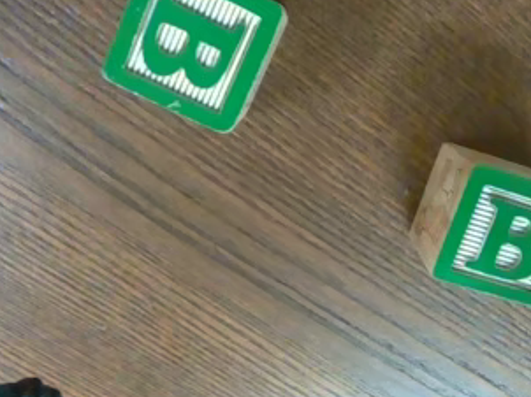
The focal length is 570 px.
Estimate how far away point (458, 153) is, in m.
0.14
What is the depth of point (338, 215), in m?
0.16
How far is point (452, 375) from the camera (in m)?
0.18
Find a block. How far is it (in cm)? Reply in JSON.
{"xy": [203, 27], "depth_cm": 12.1}
